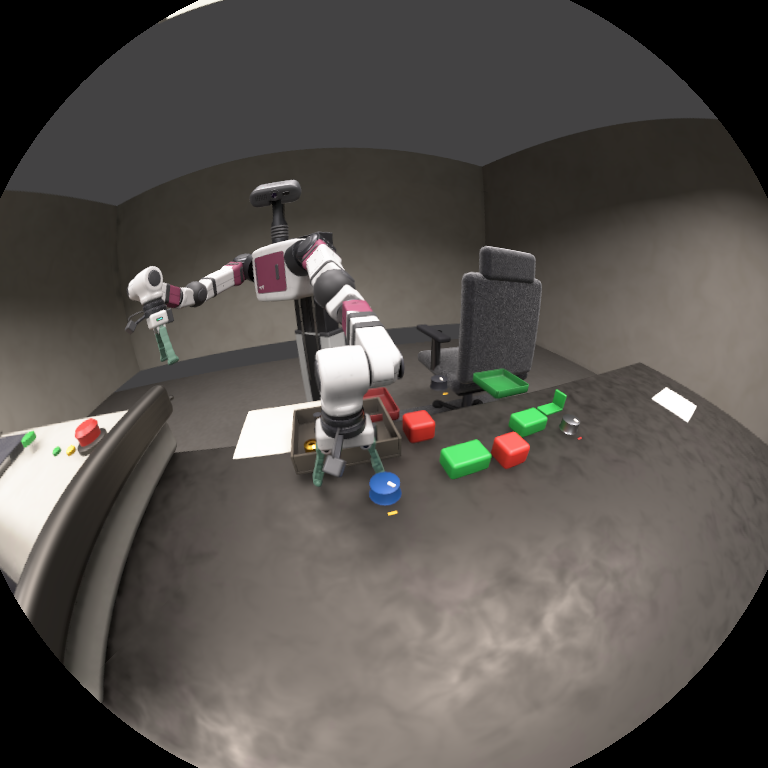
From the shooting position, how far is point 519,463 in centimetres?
46.0

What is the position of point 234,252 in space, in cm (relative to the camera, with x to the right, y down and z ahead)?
(-243.9, -214.5, 332.2)

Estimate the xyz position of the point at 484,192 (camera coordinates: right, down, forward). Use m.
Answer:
(1.993, -3.798, 3.838)

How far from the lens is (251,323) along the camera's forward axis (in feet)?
12.811

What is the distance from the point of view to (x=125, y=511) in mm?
256

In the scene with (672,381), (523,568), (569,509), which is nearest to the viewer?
(523,568)

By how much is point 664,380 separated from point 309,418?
165.5 centimetres

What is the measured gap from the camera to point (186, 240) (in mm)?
2934

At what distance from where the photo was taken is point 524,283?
1.173 m

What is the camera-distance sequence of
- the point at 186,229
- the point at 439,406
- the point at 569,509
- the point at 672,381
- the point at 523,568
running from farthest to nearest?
the point at 186,229
the point at 439,406
the point at 672,381
the point at 569,509
the point at 523,568

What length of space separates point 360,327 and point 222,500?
1.376ft

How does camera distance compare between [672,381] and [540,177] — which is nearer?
[672,381]

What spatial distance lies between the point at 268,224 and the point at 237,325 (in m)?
1.780

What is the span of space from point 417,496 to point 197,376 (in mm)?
3739

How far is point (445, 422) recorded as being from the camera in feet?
2.060

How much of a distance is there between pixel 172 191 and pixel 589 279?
6.598 m

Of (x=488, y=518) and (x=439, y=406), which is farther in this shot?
(x=439, y=406)

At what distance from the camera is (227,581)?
0.252 m

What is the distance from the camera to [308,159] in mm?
2952

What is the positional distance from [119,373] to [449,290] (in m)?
6.414

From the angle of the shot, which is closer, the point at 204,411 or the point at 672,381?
the point at 672,381

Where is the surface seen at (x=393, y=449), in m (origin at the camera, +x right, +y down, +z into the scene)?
(0.019, 0.132, 0.506)

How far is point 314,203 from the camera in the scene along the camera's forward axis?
3347 mm
